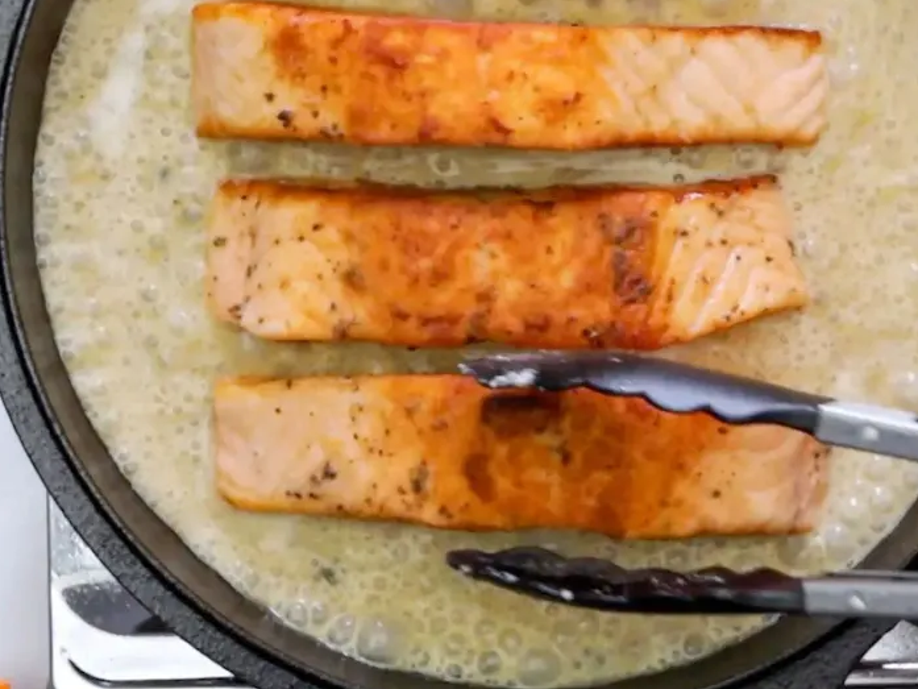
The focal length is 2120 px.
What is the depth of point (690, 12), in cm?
58.0
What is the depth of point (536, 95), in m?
0.556
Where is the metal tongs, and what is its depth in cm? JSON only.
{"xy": [776, 586], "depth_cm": 48.0}
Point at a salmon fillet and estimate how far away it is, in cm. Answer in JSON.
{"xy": [501, 79], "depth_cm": 55.5}
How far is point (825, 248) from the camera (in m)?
0.573
